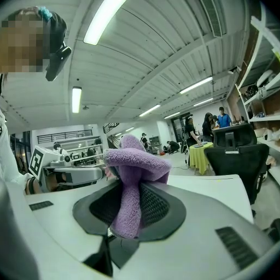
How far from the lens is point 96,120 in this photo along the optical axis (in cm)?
374.8

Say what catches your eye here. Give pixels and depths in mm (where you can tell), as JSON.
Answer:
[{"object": "yellow-draped table", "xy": [201, 155], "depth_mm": 1648}, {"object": "black office chair", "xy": [237, 155]}]

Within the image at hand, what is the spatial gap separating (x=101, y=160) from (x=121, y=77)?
3.300 meters

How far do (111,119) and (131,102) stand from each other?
1489 millimetres

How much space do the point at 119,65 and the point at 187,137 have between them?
100.63 inches

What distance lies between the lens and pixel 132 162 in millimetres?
92

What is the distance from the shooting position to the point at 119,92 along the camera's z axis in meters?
2.480

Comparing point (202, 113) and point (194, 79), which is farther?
point (202, 113)

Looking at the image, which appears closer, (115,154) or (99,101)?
(115,154)

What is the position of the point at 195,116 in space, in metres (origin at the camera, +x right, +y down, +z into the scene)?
(3.607, -1.471, 4.751)

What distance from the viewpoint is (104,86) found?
1984 millimetres

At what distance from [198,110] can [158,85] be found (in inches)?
142.13

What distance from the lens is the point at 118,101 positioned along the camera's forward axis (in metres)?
3.014

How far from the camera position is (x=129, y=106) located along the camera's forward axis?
3564mm

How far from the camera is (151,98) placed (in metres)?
3.382

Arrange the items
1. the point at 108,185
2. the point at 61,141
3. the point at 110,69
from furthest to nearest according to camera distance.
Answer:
the point at 61,141 → the point at 110,69 → the point at 108,185

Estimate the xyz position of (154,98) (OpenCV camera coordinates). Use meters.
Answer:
(0.680, -1.880, 3.468)

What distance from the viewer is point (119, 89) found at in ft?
7.711
